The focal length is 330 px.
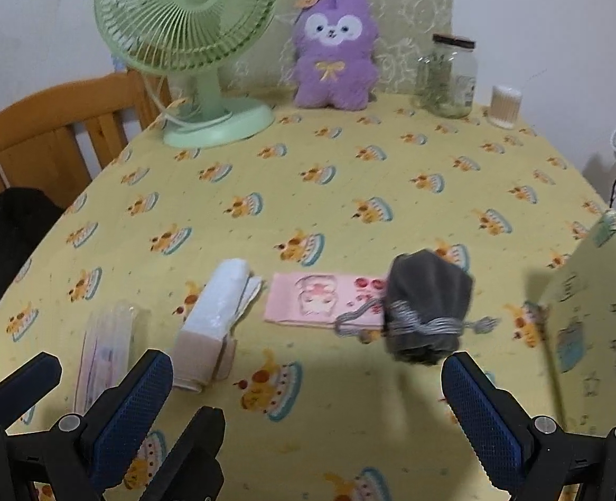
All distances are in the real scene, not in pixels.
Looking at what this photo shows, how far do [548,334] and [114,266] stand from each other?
1.111ft

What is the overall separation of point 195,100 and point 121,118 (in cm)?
29.9

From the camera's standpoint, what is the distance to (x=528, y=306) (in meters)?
0.198

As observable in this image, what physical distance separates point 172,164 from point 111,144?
1.331ft

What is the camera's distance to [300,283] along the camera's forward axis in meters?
0.215

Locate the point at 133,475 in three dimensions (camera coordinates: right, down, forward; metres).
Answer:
(-0.094, 0.121, 0.126)

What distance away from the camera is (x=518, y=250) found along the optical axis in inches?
9.47

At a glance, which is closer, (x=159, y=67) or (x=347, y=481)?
(x=347, y=481)

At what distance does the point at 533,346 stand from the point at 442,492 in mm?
116

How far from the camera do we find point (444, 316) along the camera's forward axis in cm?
15.6

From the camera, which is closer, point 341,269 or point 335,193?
point 341,269

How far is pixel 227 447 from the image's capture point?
0.472 feet

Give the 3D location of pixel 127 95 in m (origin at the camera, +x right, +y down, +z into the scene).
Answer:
(-0.375, -0.326, 0.547)

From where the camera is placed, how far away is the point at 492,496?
4.36 inches

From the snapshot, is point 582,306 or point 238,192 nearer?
point 582,306

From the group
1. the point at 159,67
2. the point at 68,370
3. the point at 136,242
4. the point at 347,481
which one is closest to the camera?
the point at 347,481

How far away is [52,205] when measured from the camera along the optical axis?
2.081 ft

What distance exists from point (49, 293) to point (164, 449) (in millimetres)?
189

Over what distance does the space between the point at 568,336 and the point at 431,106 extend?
0.447m

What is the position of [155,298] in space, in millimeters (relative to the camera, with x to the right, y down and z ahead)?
(-112, 35, 219)

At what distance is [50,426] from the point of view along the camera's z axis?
13.8 cm

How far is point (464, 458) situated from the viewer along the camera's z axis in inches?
5.13

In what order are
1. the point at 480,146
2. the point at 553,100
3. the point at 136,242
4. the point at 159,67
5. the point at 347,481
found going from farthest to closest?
the point at 553,100 → the point at 480,146 → the point at 159,67 → the point at 136,242 → the point at 347,481
